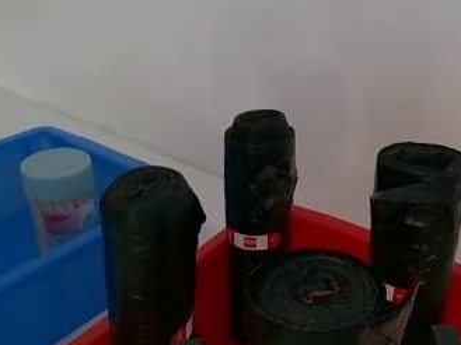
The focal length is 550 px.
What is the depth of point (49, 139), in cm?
48.5
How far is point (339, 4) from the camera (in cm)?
43.5
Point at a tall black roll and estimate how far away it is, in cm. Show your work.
Position in the image: (153, 215)
Edge pixels: (108, 288), (194, 282)
Apparent size = √((194 − 108)² + (288 − 282)²) = 86 px
True size ≈ 3.7 cm
Depth = focal length × true size / apparent size = 550 × 3.7 / 86 = 23.7 cm
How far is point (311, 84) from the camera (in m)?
0.48
